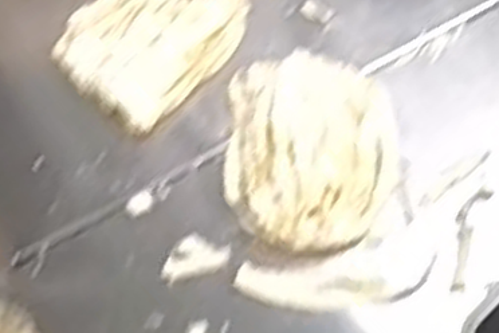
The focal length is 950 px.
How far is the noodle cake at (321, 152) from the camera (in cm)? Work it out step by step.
Endpoints: (306, 50), (306, 254)
Real span ≈ 13.1 cm
Span in pixels = 254 − 50 = 204 px
Distance from the camera = focal length × real span ÷ span in pixels = 950 × 13.1 ÷ 204 = 61.0 cm
